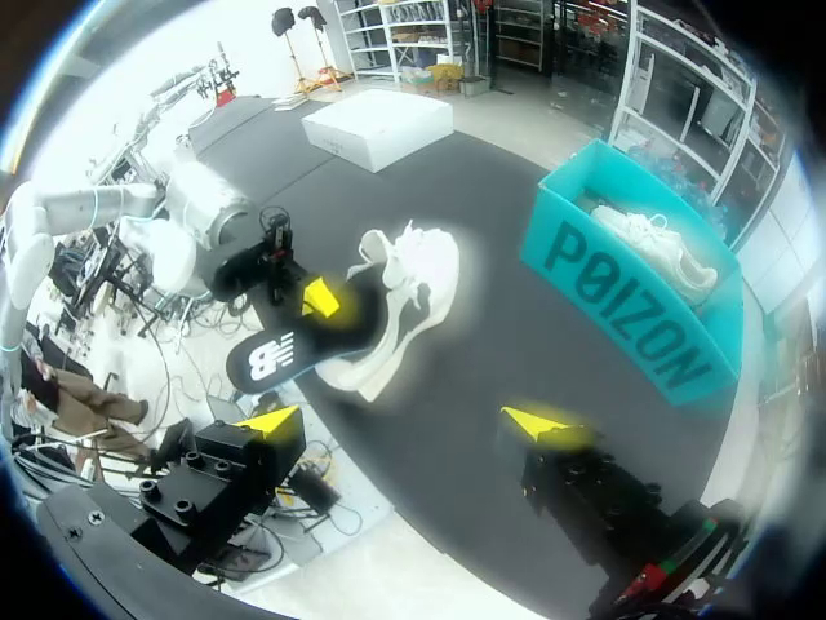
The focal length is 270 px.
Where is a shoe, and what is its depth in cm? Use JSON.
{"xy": [420, 277], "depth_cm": 34.5}
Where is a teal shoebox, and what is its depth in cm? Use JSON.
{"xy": [595, 274], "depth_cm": 30.6}
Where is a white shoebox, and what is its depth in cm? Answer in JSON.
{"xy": [374, 128], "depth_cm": 52.8}
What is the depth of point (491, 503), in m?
0.28
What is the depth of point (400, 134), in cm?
55.9
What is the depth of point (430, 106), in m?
0.57
